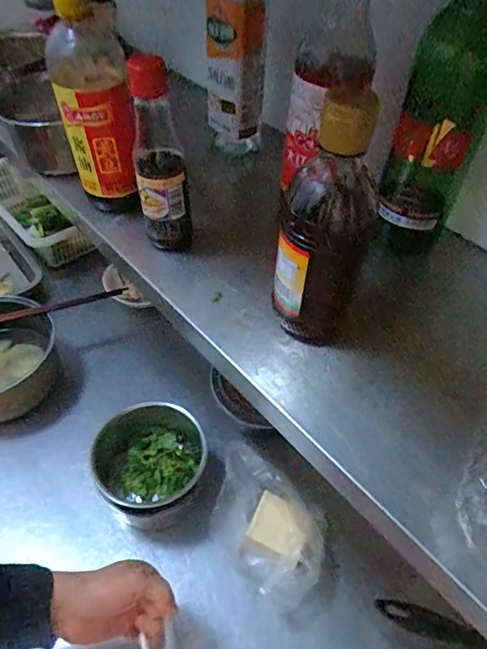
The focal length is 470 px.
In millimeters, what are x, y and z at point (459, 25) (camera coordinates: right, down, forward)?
(162, -224, 353)

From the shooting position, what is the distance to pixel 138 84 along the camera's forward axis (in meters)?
0.373

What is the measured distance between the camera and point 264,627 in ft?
1.995

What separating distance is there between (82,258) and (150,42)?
684 mm

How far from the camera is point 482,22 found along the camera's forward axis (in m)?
0.353

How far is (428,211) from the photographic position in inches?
17.54

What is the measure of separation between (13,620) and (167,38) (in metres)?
0.547

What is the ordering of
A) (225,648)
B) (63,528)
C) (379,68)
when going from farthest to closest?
(63,528) > (225,648) > (379,68)

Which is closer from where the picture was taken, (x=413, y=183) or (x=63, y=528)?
(x=413, y=183)

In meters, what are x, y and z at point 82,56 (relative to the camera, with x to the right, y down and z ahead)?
(-0.154, -0.256, 0.452)

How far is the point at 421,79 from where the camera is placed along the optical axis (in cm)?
38.4

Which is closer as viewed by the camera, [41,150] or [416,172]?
[416,172]

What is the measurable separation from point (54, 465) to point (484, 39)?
74.3cm

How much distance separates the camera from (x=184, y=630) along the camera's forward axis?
0.623 m

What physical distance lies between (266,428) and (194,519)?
165 mm

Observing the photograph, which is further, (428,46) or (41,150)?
(41,150)

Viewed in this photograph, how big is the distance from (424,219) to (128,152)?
292 millimetres

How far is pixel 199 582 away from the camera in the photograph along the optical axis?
0.646 m

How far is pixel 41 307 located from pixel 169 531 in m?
0.414

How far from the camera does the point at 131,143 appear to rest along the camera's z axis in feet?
1.452

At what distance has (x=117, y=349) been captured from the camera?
0.882 metres

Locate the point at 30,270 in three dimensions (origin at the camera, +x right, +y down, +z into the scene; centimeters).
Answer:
(-43.6, -11.0, 97.0)

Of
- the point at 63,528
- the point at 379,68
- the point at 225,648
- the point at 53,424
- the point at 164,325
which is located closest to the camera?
the point at 379,68
